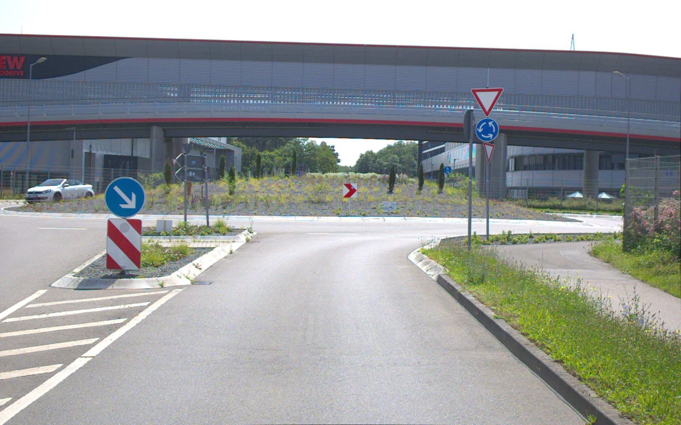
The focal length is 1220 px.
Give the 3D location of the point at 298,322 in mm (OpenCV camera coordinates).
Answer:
(-435, 1241, 13291)

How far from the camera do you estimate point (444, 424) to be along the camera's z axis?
772 cm

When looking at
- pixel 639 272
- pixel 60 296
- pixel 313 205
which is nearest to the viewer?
pixel 60 296

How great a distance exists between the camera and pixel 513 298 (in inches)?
563

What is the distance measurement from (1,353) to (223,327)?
2.76 m

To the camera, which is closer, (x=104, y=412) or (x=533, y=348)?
(x=104, y=412)

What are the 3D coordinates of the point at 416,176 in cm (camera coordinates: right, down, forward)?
(369, -148, 5733)

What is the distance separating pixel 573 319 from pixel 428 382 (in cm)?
261

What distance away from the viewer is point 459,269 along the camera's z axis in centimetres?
1853

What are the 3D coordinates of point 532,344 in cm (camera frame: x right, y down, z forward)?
(172, 120, 1075)

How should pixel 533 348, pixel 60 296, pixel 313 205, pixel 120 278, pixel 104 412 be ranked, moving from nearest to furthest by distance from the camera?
pixel 104 412 < pixel 533 348 < pixel 60 296 < pixel 120 278 < pixel 313 205

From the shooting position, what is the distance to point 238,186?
55498 mm

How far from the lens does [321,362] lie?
10.4 m

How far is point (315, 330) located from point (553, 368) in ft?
12.0

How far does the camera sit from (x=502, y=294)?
14.6 meters

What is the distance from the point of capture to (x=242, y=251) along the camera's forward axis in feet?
84.5

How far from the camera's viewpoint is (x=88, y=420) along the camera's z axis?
7.71 metres

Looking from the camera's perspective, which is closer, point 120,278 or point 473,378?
point 473,378

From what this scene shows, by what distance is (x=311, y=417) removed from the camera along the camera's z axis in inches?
309

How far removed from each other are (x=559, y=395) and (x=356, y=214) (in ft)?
110

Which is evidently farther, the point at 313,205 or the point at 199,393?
the point at 313,205

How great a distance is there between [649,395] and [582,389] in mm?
651

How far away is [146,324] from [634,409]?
6.56 metres
